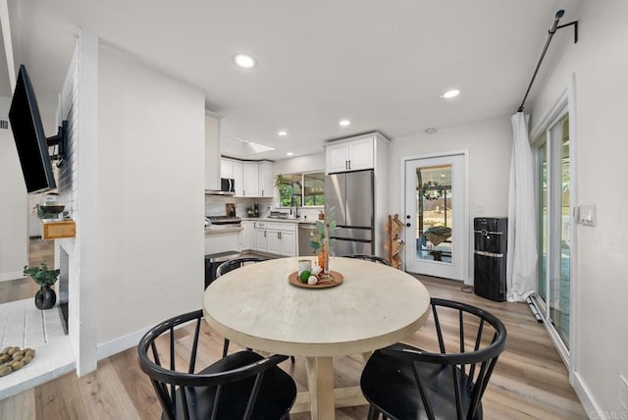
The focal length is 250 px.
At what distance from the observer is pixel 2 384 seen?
1.51m

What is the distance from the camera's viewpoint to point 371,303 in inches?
43.9

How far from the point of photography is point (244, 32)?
5.57 feet

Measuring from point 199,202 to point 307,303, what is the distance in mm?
1827

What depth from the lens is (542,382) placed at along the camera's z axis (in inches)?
64.5

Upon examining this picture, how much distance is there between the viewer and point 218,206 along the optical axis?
5.47 metres

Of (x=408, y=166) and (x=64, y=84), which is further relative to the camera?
(x=408, y=166)

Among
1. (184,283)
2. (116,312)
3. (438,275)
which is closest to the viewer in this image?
(116,312)

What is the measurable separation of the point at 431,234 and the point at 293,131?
273 centimetres

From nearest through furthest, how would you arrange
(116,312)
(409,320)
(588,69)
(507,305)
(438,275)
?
(409,320), (588,69), (116,312), (507,305), (438,275)

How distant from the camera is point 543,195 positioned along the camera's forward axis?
2.81m

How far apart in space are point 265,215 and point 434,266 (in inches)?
162

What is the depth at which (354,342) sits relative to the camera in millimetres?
826

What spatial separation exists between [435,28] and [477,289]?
10.0 feet

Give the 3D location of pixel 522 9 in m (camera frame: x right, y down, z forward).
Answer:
(1.28, -1.23, 1.51)

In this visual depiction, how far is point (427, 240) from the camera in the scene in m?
4.02

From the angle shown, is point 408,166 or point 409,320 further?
point 408,166

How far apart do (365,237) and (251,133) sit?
2491 mm

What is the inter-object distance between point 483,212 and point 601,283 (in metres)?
2.40

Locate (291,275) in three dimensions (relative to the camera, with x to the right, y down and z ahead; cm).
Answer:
(-14, 40, 152)

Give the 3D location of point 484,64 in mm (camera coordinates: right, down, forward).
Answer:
(1439, -1231, 2080)

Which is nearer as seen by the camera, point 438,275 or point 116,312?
point 116,312

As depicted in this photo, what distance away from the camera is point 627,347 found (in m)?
1.09
